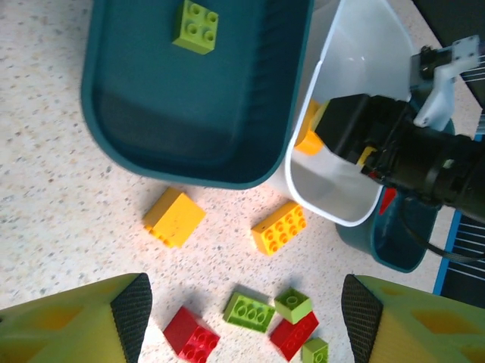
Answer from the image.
**If you crop this photo from the bottom edge upward, is the red lego at column 289, row 336 the last of the two to be cut away, compared with the green lego at column 195, row 23?**
no

**If this image were projected onto a thin translucent screen, which side of the red lego at column 289, row 336 would the yellow lego at column 174, row 217 seem to be on, right or left, to someone standing behind the screen?**
right

**Which way, left or right, would I slide the gripper in a photo edit to move it toward the green lego at column 195, row 23?**
left

**After a 180-degree roll of the camera about its lens axis, is the yellow lego at column 174, row 217 pictured to the right or left of the red lego at column 289, row 336?**
right

**If a gradient fades the image to black at its top edge, which of the red lego at column 289, row 336 or the yellow lego at column 174, row 217 would be dimmed more?**
the yellow lego

**Sliding a ruler held flat across the picture from its top edge downward, which of the yellow lego at column 174, row 217 or the green lego at column 195, row 23 does the ruler reach first?**
the green lego

